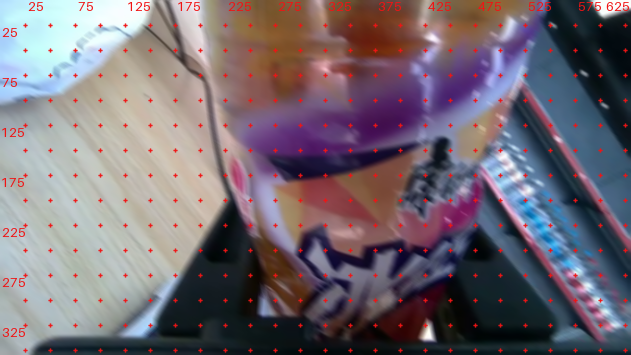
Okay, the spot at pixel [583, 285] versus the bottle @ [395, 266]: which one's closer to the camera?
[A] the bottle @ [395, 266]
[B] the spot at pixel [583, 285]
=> A
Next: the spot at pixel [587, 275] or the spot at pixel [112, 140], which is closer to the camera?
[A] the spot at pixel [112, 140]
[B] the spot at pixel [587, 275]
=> A
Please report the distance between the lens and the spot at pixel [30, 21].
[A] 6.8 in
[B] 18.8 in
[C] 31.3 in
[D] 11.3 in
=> A
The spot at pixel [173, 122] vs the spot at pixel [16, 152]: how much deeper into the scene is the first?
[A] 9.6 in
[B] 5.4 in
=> B
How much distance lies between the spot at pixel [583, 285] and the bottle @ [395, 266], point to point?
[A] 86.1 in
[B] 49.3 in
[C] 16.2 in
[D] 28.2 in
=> A
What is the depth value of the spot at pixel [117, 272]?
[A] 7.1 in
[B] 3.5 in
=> A
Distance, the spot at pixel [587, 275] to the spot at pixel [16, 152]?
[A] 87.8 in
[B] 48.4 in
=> A
